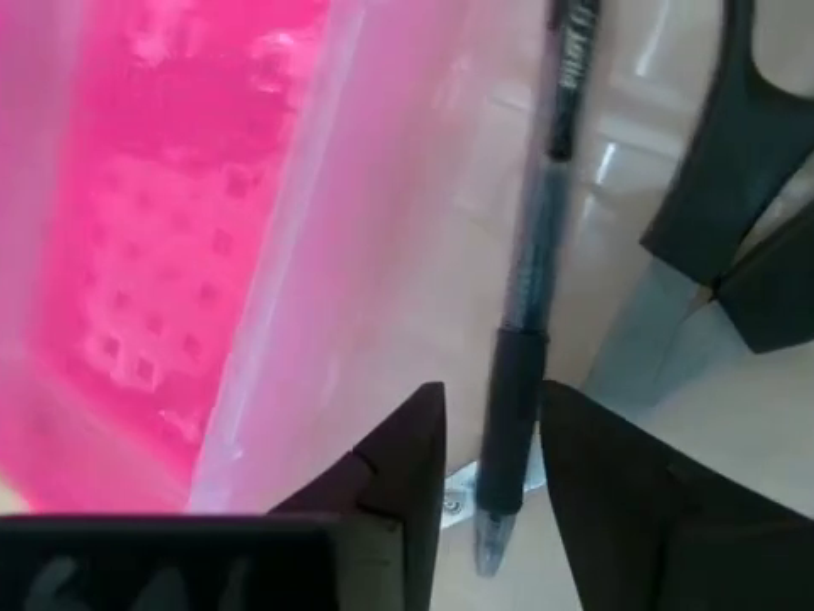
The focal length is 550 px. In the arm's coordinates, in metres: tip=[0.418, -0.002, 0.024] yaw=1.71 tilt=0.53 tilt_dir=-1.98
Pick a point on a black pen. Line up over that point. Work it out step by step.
Black pen: pixel (516, 374)
Going straight down, the gripper lands at: (505, 393)
Error right in the picture ≈ 0.002 m
Error up in the picture ≈ 0.005 m
Picture right, in the arm's axes = (cos(yaw), sin(yaw)) = (cos(1.71), sin(1.71)) = (-0.139, 0.990)
Picture up, in the arm's axes = (-sin(yaw), cos(yaw)) = (-0.990, -0.139)
Move = error right · picture right + error up · picture up = 0.002 · (-0.139, 0.990) + 0.005 · (-0.990, -0.139) = (-0.005, 0.001) m
Goal = tip + move = (0.418, -0.002) + (-0.005, 0.001) = (0.413, -0.001) m
Length of the move = √((-0.005)² + 0.001²) = 0.005 m
Already lined up (within 0.02 m)? 0.005 < 0.02, so yes
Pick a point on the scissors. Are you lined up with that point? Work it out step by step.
Scissors: pixel (792, 297)
Going straight down, the gripper lands at: (505, 393)
Error right in the picture ≈ 0.050 m
Error up in the picture ≈ 0.021 m
Picture right, in the arm's axes = (cos(yaw), sin(yaw)) = (cos(1.71), sin(1.71)) = (-0.139, 0.990)
Picture up, in the arm's axes = (-sin(yaw), cos(yaw)) = (-0.990, -0.139)
Move = error right · picture right + error up · picture up = 0.050 · (-0.139, 0.990) + 0.021 · (-0.990, -0.139) = (-0.028, 0.047) m
Goal = tip + move = (0.418, -0.002) + (-0.028, 0.047) = (0.390, 0.045) m
Length of the move = √((-0.028)² + 0.047²) = 0.055 m
Lined up (within 0.02 m)? 0.055 ≥ 0.02, so no
